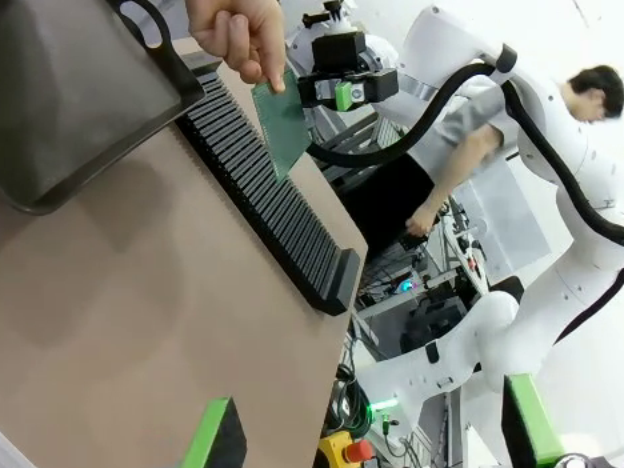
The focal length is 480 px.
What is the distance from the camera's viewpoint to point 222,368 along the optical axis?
539mm

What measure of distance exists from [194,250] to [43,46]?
1.024ft

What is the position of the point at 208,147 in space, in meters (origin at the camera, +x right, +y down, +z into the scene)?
(-0.154, -0.130, 0.706)

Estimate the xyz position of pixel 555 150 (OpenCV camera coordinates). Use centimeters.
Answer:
(35.0, -12.5, 63.3)

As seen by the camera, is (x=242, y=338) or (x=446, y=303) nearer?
(x=242, y=338)

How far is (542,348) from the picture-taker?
32.98 inches

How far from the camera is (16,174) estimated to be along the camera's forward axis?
0.375m

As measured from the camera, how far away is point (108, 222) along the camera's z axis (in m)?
0.495

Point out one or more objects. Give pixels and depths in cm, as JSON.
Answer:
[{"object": "tray", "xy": [32, 68], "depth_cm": 43.5}]

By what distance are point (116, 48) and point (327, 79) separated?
280 millimetres

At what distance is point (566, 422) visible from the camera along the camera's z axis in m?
2.556

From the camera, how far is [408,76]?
652mm

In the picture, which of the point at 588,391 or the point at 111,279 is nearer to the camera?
the point at 111,279

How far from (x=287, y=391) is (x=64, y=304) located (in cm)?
32.8

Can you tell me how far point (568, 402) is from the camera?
268.8 centimetres

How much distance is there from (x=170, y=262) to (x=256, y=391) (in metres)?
0.189

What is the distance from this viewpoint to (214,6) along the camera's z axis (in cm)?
38.9

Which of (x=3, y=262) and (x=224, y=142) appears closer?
(x=3, y=262)
